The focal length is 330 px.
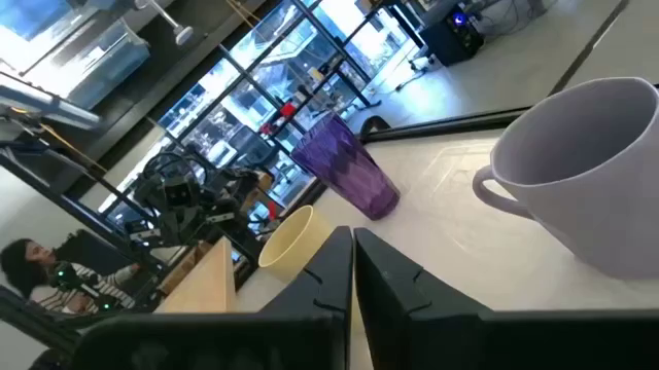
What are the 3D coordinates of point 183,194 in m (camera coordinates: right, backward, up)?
(-0.255, -0.592, -0.016)

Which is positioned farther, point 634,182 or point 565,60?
point 565,60

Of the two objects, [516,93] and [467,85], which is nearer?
[516,93]

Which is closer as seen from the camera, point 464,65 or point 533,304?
point 533,304

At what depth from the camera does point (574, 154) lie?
235mm

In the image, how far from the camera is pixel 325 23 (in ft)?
12.56

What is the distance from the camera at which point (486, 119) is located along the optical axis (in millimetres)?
462

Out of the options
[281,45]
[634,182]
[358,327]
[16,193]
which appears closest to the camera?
[634,182]

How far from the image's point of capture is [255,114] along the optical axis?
12.338ft

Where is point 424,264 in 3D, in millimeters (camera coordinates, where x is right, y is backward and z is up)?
(104, -359, -85)

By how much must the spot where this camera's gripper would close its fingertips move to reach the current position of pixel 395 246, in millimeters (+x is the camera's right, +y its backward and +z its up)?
(75, -314, -58)

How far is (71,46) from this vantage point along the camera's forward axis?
10.228ft

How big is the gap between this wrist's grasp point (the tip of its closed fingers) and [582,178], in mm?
128

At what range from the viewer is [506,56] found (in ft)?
9.32

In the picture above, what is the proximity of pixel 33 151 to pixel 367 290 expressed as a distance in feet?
9.43

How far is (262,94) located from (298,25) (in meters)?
0.89

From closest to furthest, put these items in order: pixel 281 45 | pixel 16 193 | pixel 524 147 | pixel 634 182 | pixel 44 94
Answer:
pixel 634 182 → pixel 524 147 → pixel 16 193 → pixel 44 94 → pixel 281 45

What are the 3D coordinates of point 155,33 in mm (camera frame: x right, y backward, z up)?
(-1800, -3478, 1601)

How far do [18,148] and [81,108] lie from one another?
5.134ft

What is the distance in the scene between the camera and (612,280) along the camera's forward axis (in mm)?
219

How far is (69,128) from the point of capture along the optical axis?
3.38 meters

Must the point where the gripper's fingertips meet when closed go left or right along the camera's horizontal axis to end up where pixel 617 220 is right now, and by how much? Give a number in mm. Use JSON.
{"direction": "right", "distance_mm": 143}

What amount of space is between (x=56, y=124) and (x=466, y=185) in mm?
4196

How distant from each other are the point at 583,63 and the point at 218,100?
3173 mm

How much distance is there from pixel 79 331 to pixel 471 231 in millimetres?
765

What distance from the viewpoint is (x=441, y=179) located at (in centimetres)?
45.7

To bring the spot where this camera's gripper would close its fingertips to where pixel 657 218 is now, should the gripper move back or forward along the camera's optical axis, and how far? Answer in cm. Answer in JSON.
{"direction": "forward", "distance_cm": 6.3}
